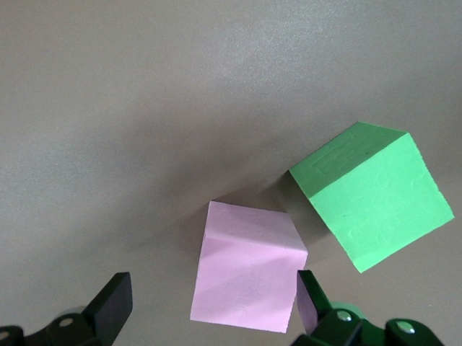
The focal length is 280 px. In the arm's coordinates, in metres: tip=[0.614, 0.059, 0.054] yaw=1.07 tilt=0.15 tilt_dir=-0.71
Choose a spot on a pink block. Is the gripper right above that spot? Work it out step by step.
Pink block: pixel (249, 267)
Spot straight below the gripper: (214, 273)
Error right in the picture ≈ 0.021 m
Error up in the picture ≈ 0.003 m
Picture right, in the arm's axes = (cos(yaw), sin(yaw)) = (cos(1.07), sin(1.07)) = (0.480, 0.877)
Picture up, in the arm's axes = (-sin(yaw), cos(yaw)) = (-0.877, 0.480)
Move = error right · picture right + error up · picture up = 0.021 · (0.480, 0.877) + 0.003 · (-0.877, 0.480) = (0.007, 0.020) m
Goal = tip + move = (0.614, 0.059) + (0.007, 0.020) = (0.621, 0.079) m
Distance to move = √(0.007² + 0.020²) = 0.021 m
Lined up (within 0.02 m)? 0.021 ≥ 0.02, so no
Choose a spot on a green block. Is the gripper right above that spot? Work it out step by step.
Green block: pixel (372, 195)
Spot straight below the gripper: (214, 273)
Error right in the picture ≈ 0.086 m
Error up in the picture ≈ 0.048 m
Picture right, in the arm's axes = (cos(yaw), sin(yaw)) = (cos(1.07), sin(1.07)) = (0.480, 0.877)
Picture up, in the arm's axes = (-sin(yaw), cos(yaw)) = (-0.877, 0.480)
Move = error right · picture right + error up · picture up = 0.086 · (0.480, 0.877) + 0.048 · (-0.877, 0.480) = (-0.001, 0.098) m
Goal = tip + move = (0.614, 0.059) + (-0.001, 0.098) = (0.613, 0.157) m
Distance to move = √((-0.001)² + 0.098²) = 0.098 m
Lined up (within 0.02 m)? 0.098 ≥ 0.02, so no
